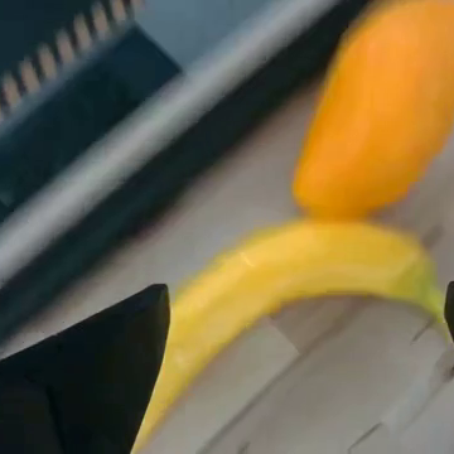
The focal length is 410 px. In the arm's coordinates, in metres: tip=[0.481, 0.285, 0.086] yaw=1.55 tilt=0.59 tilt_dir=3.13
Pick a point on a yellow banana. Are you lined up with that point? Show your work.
Yellow banana: pixel (285, 270)
Where the gripper would land: (294, 315)
Gap right in the picture ≈ -0.004 m
Gap up in the picture ≈ 0.017 m
Picture right, in the arm's axes = (cos(yaw), sin(yaw)) = (cos(1.55), sin(1.55)) = (0.021, 1.000)
Picture up, in the arm's axes = (-sin(yaw), cos(yaw)) = (-1.000, 0.021)
Move = gap right × picture right + gap up × picture up = -0.004 × (0.021, 1.000) + 0.017 × (-1.000, 0.021) = (-0.017, -0.004) m
New position = tip + move = (0.481, 0.285) + (-0.017, -0.004) = (0.464, 0.281) m
Distance to move = √((-0.017)² + (-0.004)²) = 0.017 m
Lined up (within 0.02 m)? 0.017 < 0.02, so yes
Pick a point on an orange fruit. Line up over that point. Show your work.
Orange fruit: pixel (392, 101)
Where the gripper would land: (294, 315)
Gap right in the picture ≈ 0.039 m
Gap up in the picture ≈ 0.083 m
Picture right, in the arm's axes = (cos(yaw), sin(yaw)) = (cos(1.55), sin(1.55)) = (0.021, 1.000)
Picture up, in the arm's axes = (-sin(yaw), cos(yaw)) = (-1.000, 0.021)
Move = gap right × picture right + gap up × picture up = 0.039 × (0.021, 1.000) + 0.083 × (-1.000, 0.021) = (-0.082, 0.041) m
New position = tip + move = (0.481, 0.285) + (-0.082, 0.041) = (0.399, 0.326) m
Distance to move = √((-0.082)² + 0.041²) = 0.092 m
Already lined up (within 0.02 m)? 0.092 ≥ 0.02, so no
